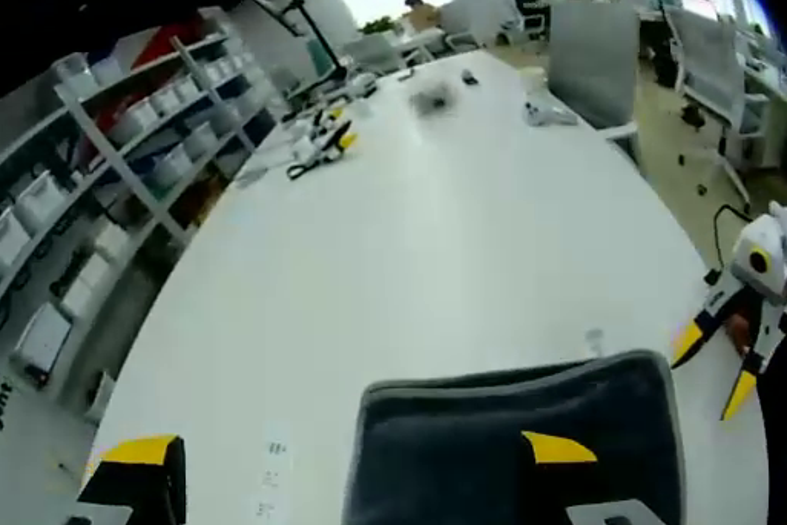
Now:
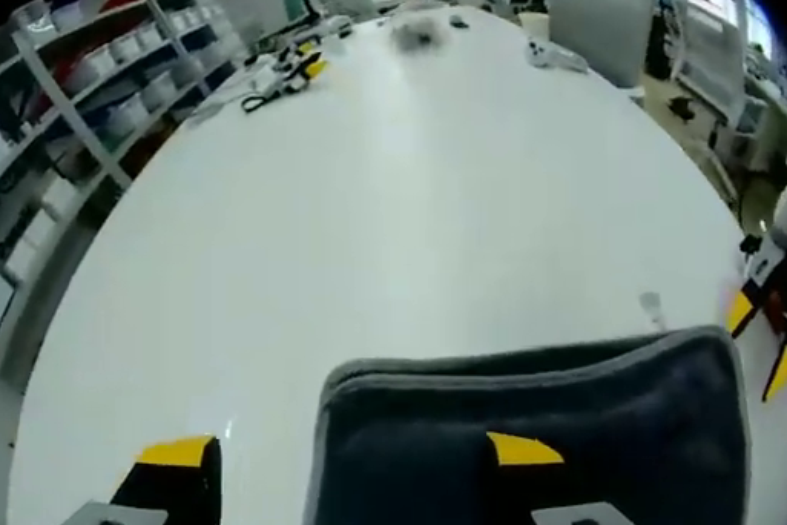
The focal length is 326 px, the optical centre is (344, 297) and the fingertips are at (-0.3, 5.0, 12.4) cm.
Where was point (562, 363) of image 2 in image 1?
[517, 379]
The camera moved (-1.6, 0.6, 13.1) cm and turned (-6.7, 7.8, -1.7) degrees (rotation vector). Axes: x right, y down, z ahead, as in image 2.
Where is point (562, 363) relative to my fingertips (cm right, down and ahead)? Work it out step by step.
In image 1: (517, 379)
Lens distortion: too large to triangulate
Estimated depth ≈ 17.5 cm
Right of the camera ≈ 14.2 cm
Down from the camera ≈ 4.3 cm
Offset = (right, down, depth) - fingertips = (14.2, 4.3, 17.5) - (-0.3, 5.0, 12.4) = (14.5, -0.7, 5.1) cm
Between the fingers? no
